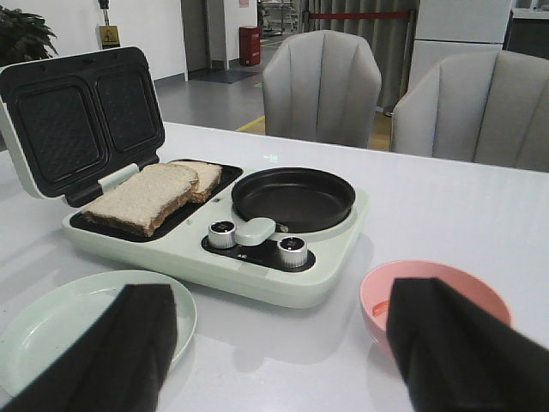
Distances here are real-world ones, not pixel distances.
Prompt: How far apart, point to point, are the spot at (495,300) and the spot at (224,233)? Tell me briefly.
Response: Just about 10.9 inches.

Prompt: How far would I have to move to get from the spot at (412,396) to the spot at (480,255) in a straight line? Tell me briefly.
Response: 21.3 inches

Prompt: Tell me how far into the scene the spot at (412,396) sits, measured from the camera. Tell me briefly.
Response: Roughly 3.4 inches from the viewpoint.

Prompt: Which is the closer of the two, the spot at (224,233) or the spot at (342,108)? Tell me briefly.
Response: The nearer one is the spot at (224,233).

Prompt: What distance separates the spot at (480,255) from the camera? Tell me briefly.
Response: About 22.3 inches from the camera.

